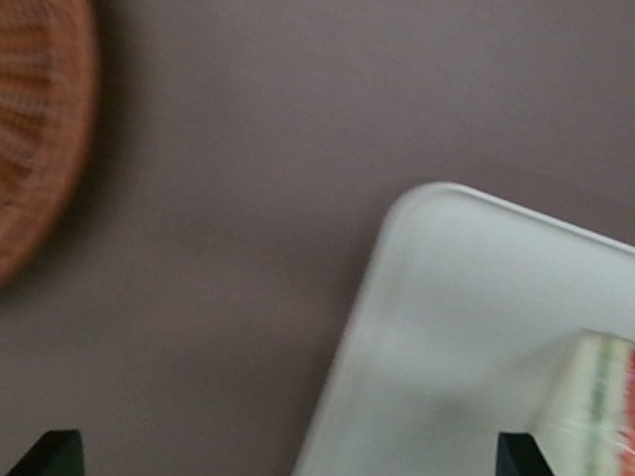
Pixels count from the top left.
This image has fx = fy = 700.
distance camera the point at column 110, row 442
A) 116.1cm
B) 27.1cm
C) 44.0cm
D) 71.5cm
C
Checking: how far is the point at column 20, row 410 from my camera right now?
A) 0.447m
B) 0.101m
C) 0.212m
A
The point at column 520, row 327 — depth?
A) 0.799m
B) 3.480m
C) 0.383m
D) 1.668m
C
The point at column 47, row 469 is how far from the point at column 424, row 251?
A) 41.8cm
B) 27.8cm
B
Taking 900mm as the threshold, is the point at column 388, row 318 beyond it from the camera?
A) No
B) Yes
A
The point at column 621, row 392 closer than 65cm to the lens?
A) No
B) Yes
B
